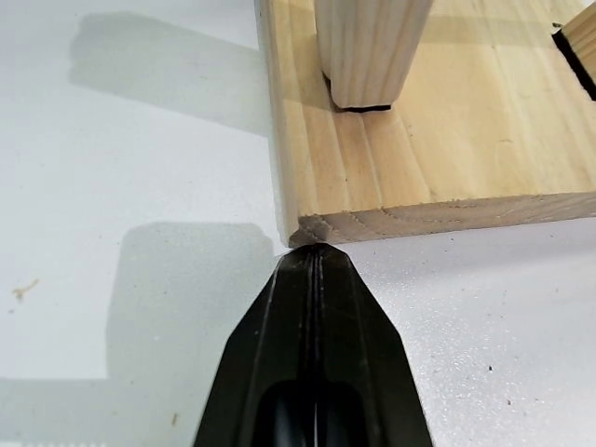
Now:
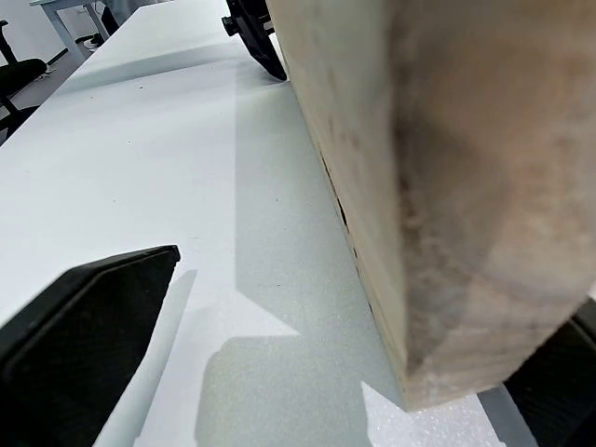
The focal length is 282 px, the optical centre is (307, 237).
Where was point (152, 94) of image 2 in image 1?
out of view
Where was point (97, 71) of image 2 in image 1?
out of view
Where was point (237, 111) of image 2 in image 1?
out of view
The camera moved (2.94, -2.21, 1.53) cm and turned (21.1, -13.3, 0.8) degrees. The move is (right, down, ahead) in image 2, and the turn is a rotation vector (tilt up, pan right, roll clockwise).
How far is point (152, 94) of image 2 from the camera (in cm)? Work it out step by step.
In image 1: out of view, so can't triangulate
Depth ≈ 26.2 cm
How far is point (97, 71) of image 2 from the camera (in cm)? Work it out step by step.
In image 1: out of view, so can't triangulate
Depth ≈ 33.3 cm
